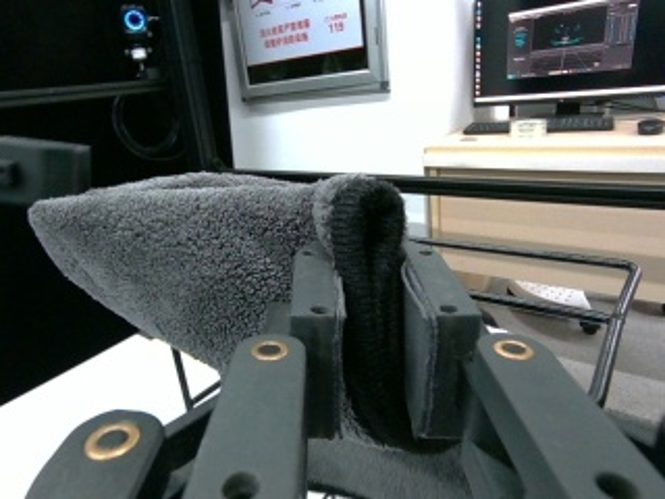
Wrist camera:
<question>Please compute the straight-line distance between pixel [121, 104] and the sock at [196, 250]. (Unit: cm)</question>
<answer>156.2cm</answer>
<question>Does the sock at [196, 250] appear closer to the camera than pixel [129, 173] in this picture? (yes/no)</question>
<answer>yes</answer>
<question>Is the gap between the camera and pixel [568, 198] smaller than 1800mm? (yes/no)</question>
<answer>yes</answer>
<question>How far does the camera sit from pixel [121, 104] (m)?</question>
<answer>1.466m</answer>
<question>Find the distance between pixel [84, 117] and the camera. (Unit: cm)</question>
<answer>138.2cm</answer>
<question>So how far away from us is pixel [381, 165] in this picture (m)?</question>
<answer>1.539m</answer>
